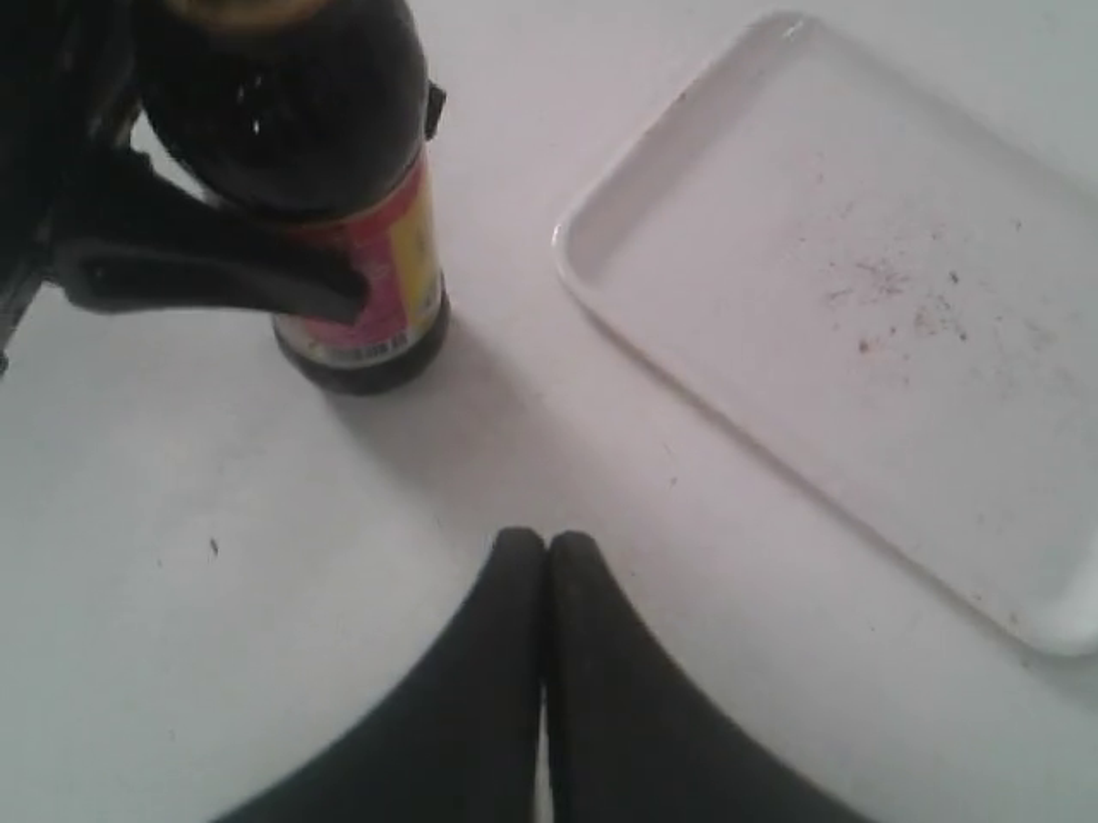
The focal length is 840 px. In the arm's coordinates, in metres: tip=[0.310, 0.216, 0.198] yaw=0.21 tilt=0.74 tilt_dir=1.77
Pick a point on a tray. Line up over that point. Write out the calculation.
Tray: at (860, 275)
Going straight down, the gripper lands at: (526, 672)
Gap right in the picture ≈ 0.139 m
Gap up in the picture ≈ 0.165 m
Picture right, in the arm's axes = (cos(yaw), sin(yaw)) = (cos(0.21), sin(0.21)) = (0.978, 0.208)
Picture up, in the arm's axes = (-sin(yaw), cos(yaw)) = (-0.208, 0.978)
Move = gap right × picture right + gap up × picture up = 0.139 × (0.978, 0.208) + 0.165 × (-0.208, 0.978) = (0.102, 0.190) m
New position = tip + move = (0.310, 0.216) + (0.102, 0.190) = (0.412, 0.406) m
Length of the move = √(0.102² + 0.190²) = 0.216 m
Lined up before moving (within 0.02 m)? 0.216 ≥ 0.02, so no
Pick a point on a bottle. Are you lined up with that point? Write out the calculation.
Bottle: at (299, 107)
Going straight down, the gripper lands at: (526, 672)
Gap right in the picture ≈ -0.053 m
Gap up in the picture ≈ 0.105 m
Picture right, in the arm's axes = (cos(yaw), sin(yaw)) = (cos(0.21), sin(0.21)) = (0.978, 0.208)
Picture up, in the arm's axes = (-sin(yaw), cos(yaw)) = (-0.208, 0.978)
Move = gap right × picture right + gap up × picture up = -0.053 × (0.978, 0.208) + 0.105 × (-0.208, 0.978) = (-0.074, 0.092) m
New position = tip + move = (0.310, 0.216) + (-0.074, 0.092) = (0.236, 0.308) m
Length of the move = √((-0.074)² + 0.092²) = 0.118 m
Lined up (within 0.02 m)? 0.118 ≥ 0.02, so no
